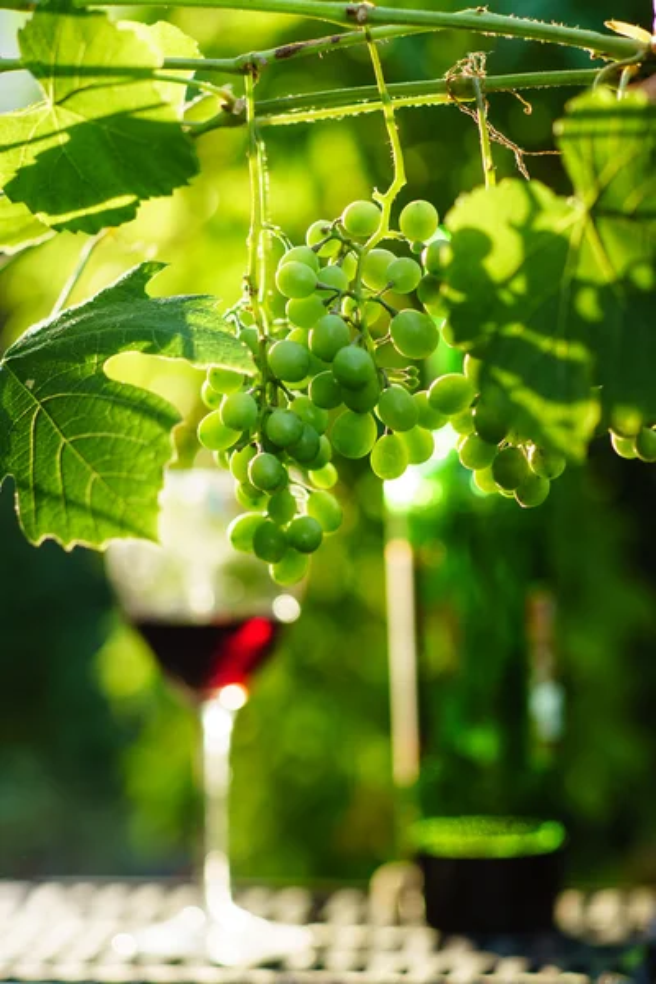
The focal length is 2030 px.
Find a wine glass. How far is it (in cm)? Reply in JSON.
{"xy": [215, 666], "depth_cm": 99.4}
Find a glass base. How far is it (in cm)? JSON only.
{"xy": [215, 938], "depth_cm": 85.6}
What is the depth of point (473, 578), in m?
1.05
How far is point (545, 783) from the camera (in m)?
1.00
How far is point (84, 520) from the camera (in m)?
0.50
